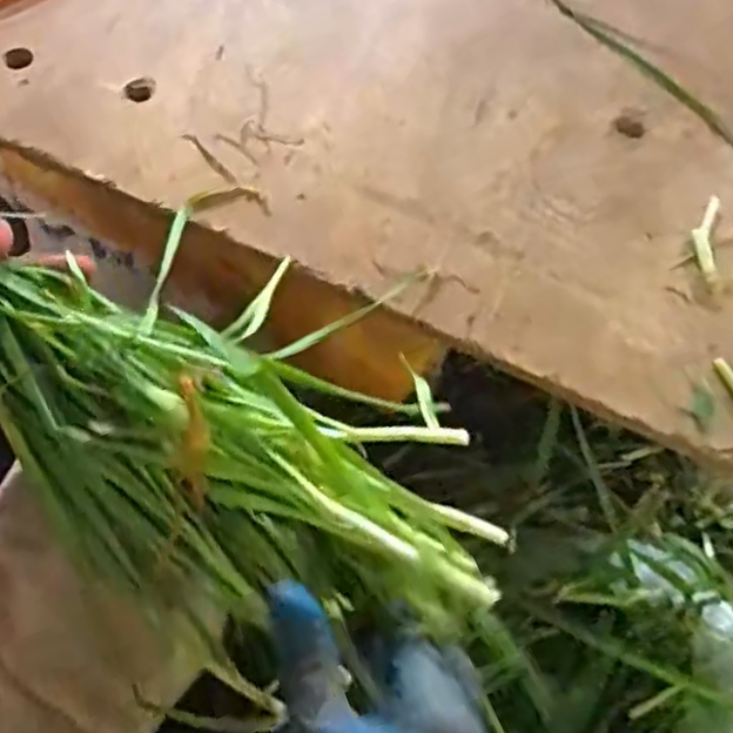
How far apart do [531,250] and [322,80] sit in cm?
18.9

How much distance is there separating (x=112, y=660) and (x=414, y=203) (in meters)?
0.32

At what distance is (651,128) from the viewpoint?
1.861ft

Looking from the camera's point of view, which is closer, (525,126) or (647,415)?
(647,415)

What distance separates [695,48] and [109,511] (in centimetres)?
54.5

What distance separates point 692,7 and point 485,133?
234 millimetres

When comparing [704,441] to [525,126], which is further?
[525,126]

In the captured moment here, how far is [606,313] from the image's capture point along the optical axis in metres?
0.51

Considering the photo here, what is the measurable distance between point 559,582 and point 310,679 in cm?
30.0

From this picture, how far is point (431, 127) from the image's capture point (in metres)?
0.53

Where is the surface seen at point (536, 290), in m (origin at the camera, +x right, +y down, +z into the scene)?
(0.102, -0.051, 0.501)

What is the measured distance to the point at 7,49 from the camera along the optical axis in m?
0.51

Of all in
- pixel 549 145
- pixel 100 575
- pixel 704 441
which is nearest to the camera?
pixel 100 575

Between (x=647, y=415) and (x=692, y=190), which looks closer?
(x=647, y=415)

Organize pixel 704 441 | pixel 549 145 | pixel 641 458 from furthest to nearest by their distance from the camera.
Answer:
pixel 641 458, pixel 549 145, pixel 704 441

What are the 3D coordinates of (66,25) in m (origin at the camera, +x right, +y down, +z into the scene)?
(-0.226, -0.258, 0.520)

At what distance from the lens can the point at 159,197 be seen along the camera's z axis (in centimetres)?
47.8

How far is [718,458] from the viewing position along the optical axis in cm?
48.4

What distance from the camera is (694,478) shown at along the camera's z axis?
674 millimetres

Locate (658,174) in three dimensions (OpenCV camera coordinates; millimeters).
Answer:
(194, -135, 549)

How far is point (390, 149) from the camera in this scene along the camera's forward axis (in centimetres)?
52.2

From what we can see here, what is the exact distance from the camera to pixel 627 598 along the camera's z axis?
1.846 feet

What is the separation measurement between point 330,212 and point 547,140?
167 mm
